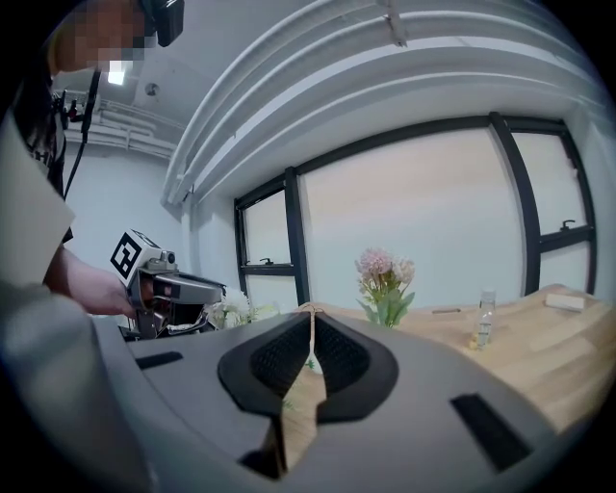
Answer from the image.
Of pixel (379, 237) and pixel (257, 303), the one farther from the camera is pixel (257, 303).
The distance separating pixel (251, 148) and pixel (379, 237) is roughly 131.7 centimetres.
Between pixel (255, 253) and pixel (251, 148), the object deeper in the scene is pixel (255, 253).
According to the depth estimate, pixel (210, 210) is 163.3 centimetres from the camera.
